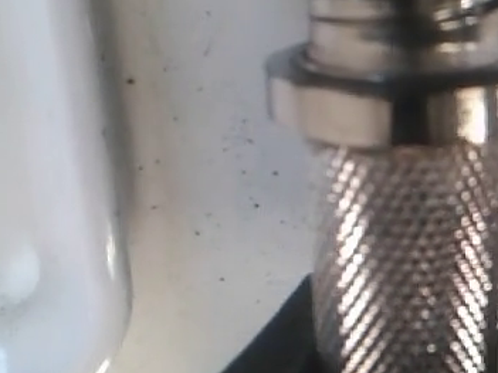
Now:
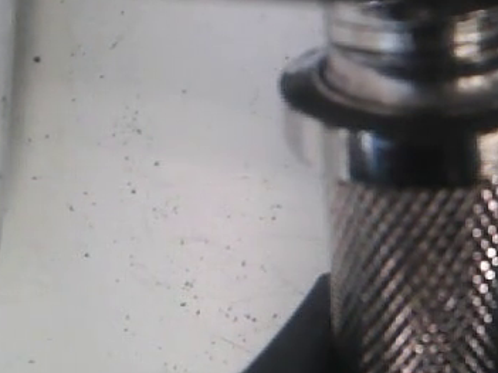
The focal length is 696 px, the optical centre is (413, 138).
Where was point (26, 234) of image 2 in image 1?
[156, 267]
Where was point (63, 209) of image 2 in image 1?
[188, 235]
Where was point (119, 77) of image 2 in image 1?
[218, 85]
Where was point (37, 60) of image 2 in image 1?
[131, 81]
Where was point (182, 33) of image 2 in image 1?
[275, 23]
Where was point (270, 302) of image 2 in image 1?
hidden
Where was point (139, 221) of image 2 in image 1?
[268, 237]
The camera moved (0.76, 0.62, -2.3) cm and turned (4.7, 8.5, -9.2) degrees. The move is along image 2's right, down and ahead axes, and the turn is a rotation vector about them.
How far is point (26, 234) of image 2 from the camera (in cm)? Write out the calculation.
Match in image 1: (156, 267)
Lens distortion: too large to triangulate
Depth by eye ~ 15.8 cm
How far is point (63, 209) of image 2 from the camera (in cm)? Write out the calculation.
Match in image 1: (188, 235)
Lens distortion: small
Without the rotation = (188, 235) rotated by (-4.7, -8.5, 9.2) degrees = (45, 253)
Disparity in y = 253 - 209 = 44 px
Pixels from centre = 253 - 138 = 115 px
Depth = (focal length * move down - pixels from centre * move ahead) / disparity = (696 * 0.62 - 115 * (-2.3)) / 44 = (431.52 - (-264.5)) / 44 = 696.02 / 44 = 15.8 cm
